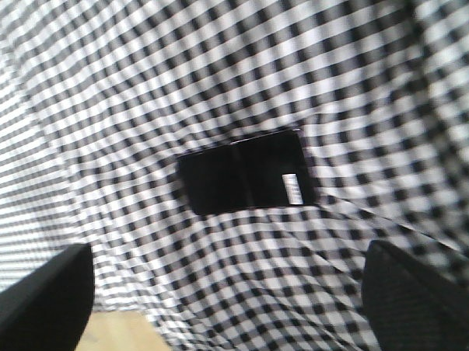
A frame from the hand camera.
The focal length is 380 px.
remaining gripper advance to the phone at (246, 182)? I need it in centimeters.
27

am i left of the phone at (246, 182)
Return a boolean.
True

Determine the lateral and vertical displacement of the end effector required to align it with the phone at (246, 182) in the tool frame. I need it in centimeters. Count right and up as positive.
[2, -8]

